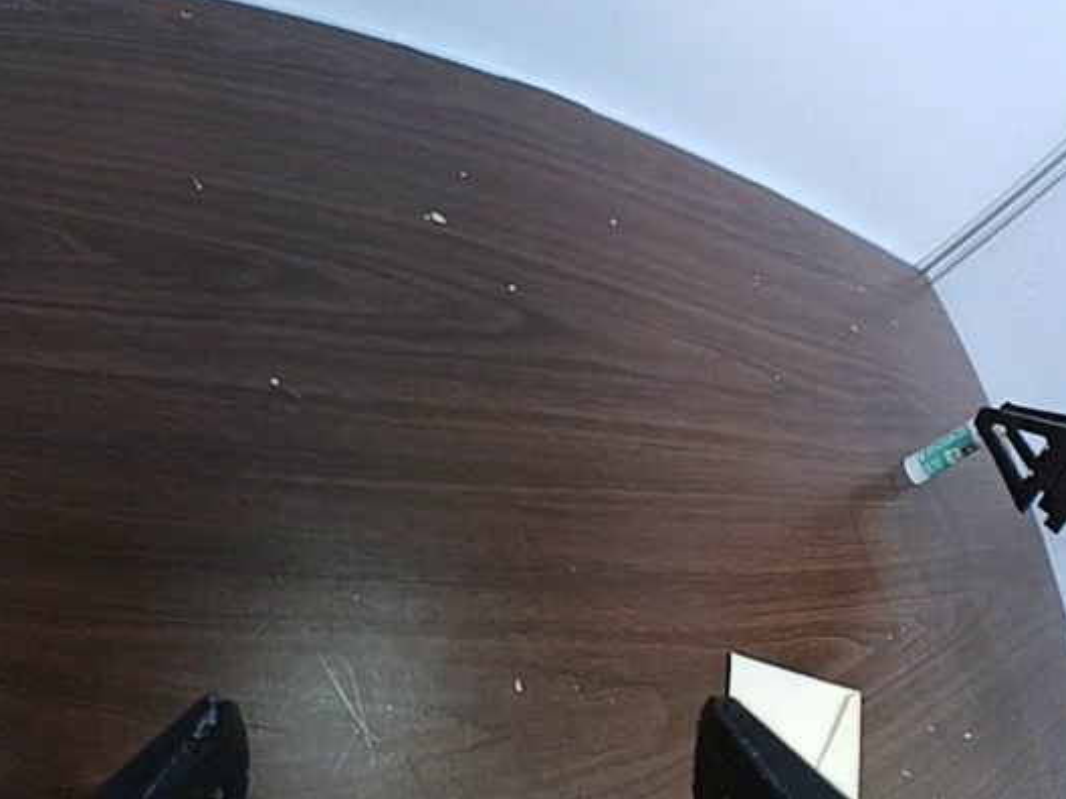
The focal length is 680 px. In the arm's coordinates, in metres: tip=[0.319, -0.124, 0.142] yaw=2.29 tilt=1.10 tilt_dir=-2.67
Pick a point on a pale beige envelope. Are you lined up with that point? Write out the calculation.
Pale beige envelope: pixel (816, 717)
Spot straight below the gripper: (291, 765)
Offset right in the picture ~ 0.269 m
Offset up in the picture ~ 0.020 m
Picture right, in the arm's axes = (cos(yaw), sin(yaw)) = (cos(2.29), sin(2.29)) = (-0.659, 0.752)
Picture up, in the arm's axes = (-sin(yaw), cos(yaw)) = (-0.752, -0.659)
Move = offset right * picture right + offset up * picture up = 0.269 * (-0.659, 0.752) + 0.020 * (-0.752, -0.659) = (-0.192, 0.189) m
New position = tip + move = (0.319, -0.124) + (-0.192, 0.189) = (0.127, 0.065) m
Distance to move = sqrt((-0.192)**2 + 0.189**2) = 0.269 m
Lined up (within 0.02 m)? 0.269 >= 0.02, so no
